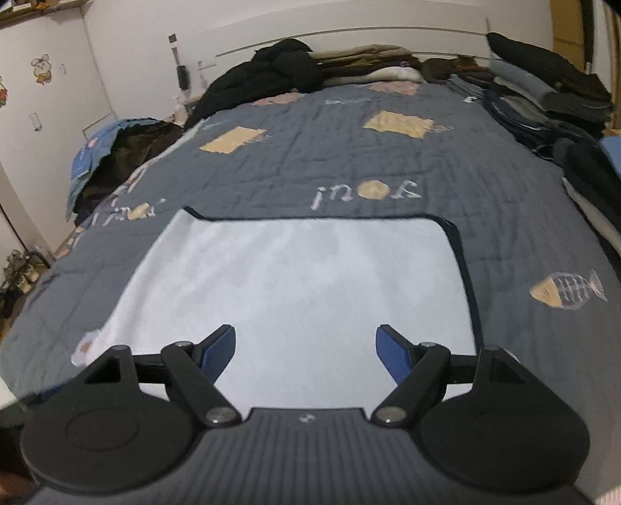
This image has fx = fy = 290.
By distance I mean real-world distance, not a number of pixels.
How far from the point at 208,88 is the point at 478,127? ~57.2 inches.
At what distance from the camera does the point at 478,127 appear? ~27.4 inches.
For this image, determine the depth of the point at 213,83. ~56.3 inches.
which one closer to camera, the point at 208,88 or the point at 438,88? The point at 438,88.
